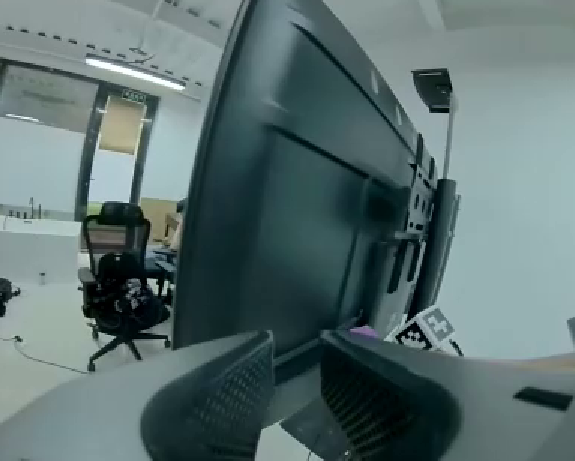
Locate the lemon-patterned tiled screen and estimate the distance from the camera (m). Not in this picture
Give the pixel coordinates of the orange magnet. No orange magnet visible
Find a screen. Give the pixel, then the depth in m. (282, 197), 0.32 meters
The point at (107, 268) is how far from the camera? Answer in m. 1.44 meters
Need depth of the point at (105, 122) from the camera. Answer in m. 2.84 meters
